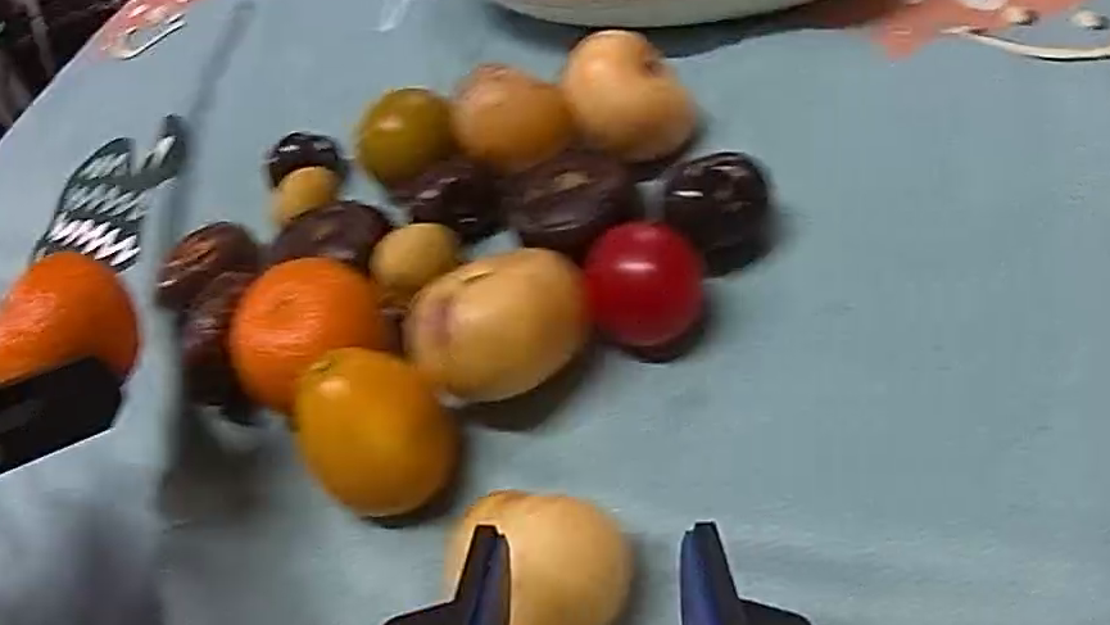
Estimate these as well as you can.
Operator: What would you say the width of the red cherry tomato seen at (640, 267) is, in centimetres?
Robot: 2.8cm.
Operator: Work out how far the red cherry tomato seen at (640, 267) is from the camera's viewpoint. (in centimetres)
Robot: 19.1cm.
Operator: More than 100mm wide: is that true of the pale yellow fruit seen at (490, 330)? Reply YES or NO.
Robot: NO.
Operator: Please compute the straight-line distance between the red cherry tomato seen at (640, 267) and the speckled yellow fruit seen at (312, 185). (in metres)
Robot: 0.142m.
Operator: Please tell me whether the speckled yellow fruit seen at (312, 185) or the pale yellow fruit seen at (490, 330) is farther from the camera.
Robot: The speckled yellow fruit.
